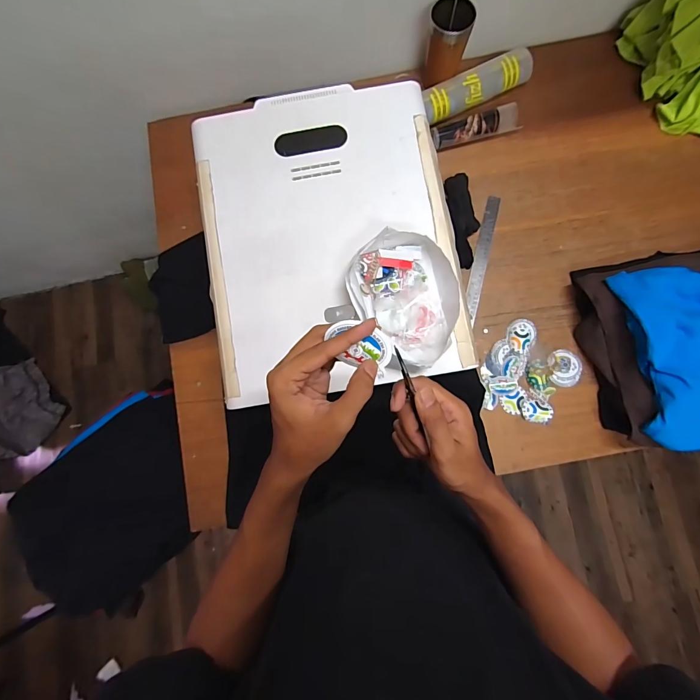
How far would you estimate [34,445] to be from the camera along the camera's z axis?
1.487m

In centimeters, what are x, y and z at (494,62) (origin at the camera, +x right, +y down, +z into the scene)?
(29.6, -58.8, 73.4)

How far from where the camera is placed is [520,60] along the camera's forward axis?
2.430ft

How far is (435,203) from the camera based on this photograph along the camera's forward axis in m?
0.587

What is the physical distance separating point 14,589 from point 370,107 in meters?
2.109

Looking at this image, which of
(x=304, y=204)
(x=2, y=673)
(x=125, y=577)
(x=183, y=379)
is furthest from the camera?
(x=2, y=673)

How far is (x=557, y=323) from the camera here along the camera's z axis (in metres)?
0.725

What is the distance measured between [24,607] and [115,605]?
93.8cm

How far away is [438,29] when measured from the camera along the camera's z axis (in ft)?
2.208

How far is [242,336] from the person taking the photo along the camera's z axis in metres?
0.572

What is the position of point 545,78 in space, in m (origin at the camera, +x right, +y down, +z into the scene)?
(0.421, -0.584, 0.774)

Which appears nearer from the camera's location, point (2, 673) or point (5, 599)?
point (2, 673)

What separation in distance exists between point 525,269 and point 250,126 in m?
0.587

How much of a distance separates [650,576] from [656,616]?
0.481 ft

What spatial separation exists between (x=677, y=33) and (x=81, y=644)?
2460 mm

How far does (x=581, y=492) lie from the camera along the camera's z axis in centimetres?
143.2

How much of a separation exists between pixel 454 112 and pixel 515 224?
26.7 centimetres

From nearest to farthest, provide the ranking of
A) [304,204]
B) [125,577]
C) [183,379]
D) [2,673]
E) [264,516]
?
1. [264,516]
2. [304,204]
3. [183,379]
4. [125,577]
5. [2,673]

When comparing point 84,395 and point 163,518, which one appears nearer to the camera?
point 163,518

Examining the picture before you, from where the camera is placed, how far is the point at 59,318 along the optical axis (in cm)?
157.2

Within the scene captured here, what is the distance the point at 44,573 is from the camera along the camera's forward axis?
90.8cm

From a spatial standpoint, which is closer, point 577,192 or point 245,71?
point 577,192

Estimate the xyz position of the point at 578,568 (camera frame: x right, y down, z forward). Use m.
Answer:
(0.893, 0.855, 1.415)
